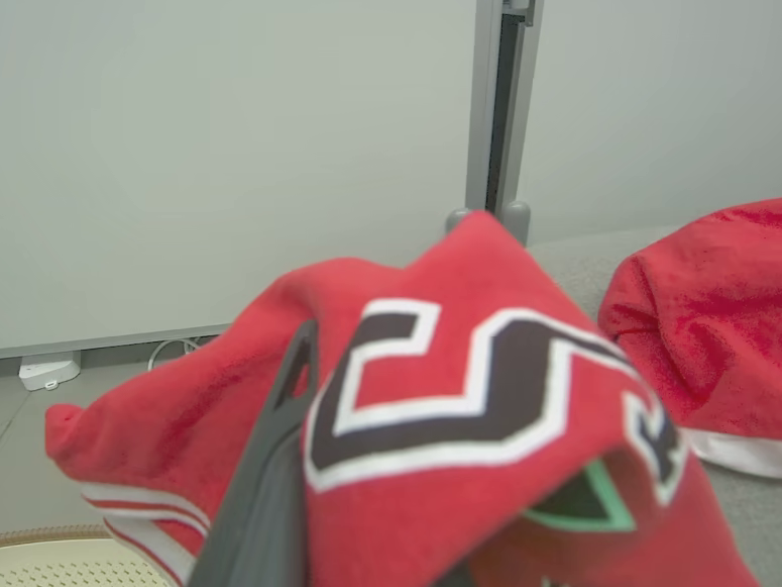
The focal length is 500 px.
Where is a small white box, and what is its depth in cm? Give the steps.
Location: (49, 369)
Opposite edges: (19, 374), (79, 368)
Size in the image = sqrt((79 - 19)^2 + (374 - 368)^2) = 60 px
Physical size: about 9.8 cm
Depth = focal length * physical size / size in the image = 500 * 9.8 / 60 = 81.7 cm
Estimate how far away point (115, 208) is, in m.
0.672
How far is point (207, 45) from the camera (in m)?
0.555
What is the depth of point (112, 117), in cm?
59.9
